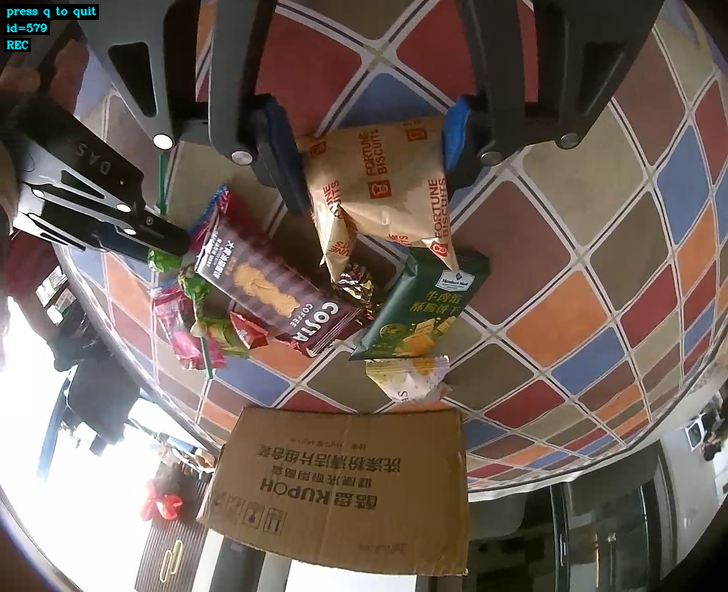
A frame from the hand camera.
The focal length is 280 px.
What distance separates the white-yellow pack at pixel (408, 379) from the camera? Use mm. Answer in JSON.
{"estimate_mm": 160}
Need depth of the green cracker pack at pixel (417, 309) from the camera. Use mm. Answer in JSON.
{"estimate_mm": 136}
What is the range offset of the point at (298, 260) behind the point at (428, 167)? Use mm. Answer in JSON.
{"estimate_mm": 44}
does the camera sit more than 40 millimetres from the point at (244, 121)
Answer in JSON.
{"estimate": true}
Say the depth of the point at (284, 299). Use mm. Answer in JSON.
{"estimate_mm": 139}
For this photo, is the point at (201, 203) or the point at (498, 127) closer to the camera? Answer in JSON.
{"estimate": "point at (498, 127)"}
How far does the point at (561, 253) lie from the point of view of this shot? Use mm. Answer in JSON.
{"estimate_mm": 131}
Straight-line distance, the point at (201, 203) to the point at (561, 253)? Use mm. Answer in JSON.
{"estimate_mm": 211}
